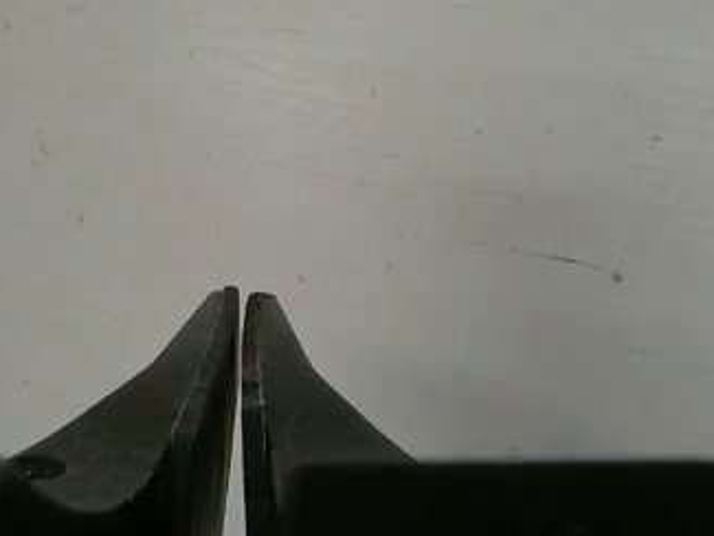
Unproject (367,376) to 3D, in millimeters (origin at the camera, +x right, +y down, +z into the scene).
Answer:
(3, 30, 247)

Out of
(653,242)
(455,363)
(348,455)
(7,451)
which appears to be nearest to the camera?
(348,455)

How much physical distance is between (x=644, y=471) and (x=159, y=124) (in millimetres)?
269

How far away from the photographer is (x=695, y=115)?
209mm

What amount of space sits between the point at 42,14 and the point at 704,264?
24.7 cm

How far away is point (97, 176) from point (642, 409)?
0.193 m

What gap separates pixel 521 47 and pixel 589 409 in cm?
9.4

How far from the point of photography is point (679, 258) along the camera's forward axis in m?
0.210

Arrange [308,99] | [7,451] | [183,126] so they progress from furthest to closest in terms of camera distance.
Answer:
1. [7,451]
2. [183,126]
3. [308,99]

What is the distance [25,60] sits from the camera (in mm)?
319

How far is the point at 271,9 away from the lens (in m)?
0.266

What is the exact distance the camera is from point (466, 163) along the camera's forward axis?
23.5 centimetres

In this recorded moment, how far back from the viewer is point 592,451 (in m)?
0.218

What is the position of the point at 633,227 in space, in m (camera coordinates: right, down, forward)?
(0.067, -0.010, 0.215)

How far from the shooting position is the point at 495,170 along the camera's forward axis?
0.232 m

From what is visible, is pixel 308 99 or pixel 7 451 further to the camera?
pixel 7 451

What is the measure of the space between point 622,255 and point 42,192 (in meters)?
0.207

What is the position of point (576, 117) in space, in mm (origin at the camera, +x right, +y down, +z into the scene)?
(55, -38, 222)

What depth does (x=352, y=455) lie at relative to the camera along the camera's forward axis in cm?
8.0

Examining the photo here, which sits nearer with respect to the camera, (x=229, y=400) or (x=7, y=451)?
(x=229, y=400)

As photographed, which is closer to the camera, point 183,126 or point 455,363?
point 455,363

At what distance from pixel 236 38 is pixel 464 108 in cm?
8.3

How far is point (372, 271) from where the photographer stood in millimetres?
247
